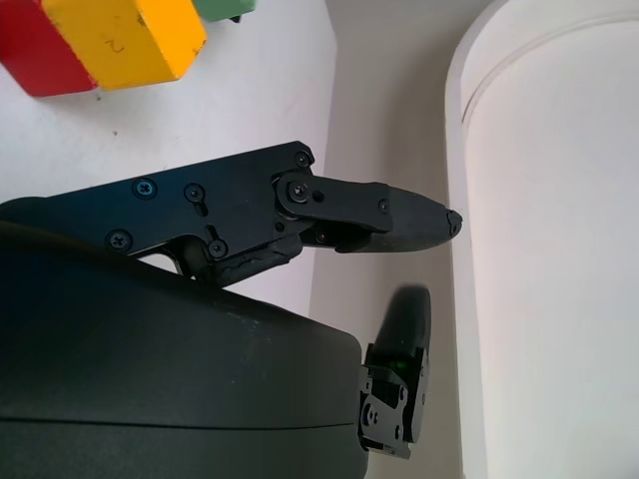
Prompt: Give me the depth of pixel <112, 163>.
Response: 278 millimetres

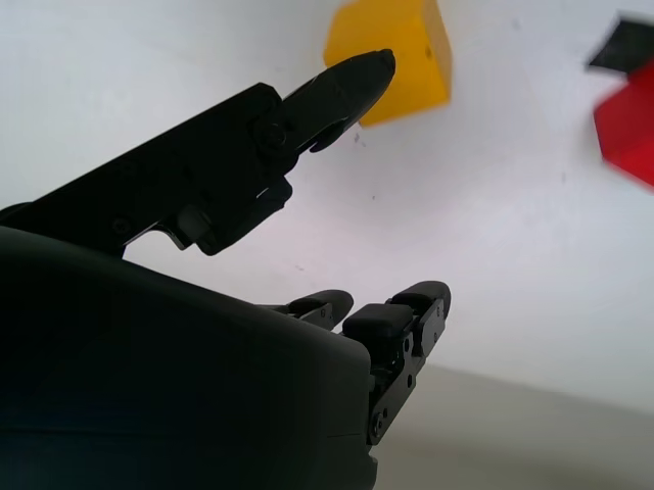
Prompt: Give me the depth of pixel <617, 194>.
Response: 287 millimetres

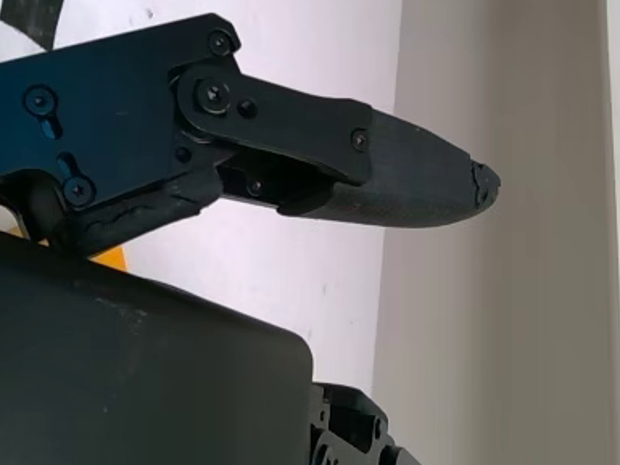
Prompt: Give me the depth of pixel <467, 242>.
Response: 718 millimetres

